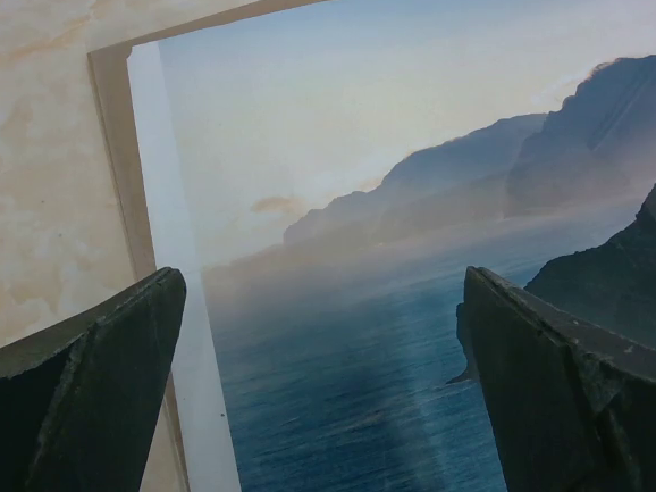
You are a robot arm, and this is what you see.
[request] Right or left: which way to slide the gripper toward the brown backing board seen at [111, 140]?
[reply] left
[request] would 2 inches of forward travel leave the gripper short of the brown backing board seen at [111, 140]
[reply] yes
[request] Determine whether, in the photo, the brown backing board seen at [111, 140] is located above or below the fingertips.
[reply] above
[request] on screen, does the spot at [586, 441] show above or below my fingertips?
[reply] below
